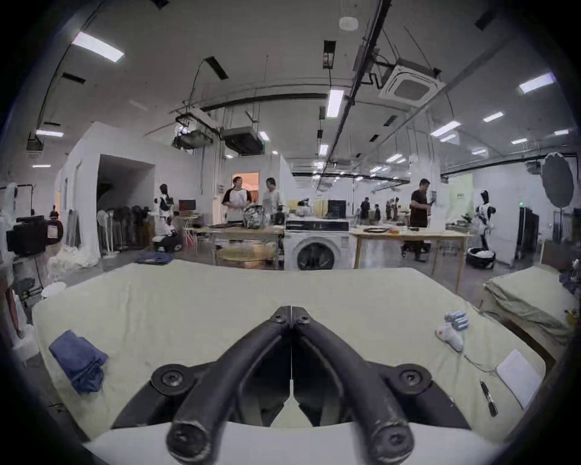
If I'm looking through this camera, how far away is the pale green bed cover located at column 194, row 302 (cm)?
61.8 cm
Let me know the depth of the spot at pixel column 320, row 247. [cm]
156.9 cm
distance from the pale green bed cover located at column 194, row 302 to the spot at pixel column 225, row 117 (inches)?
282.6 in
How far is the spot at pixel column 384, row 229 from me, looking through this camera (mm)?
1628 mm
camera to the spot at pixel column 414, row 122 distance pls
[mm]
4633 mm
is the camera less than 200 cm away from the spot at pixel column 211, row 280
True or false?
true
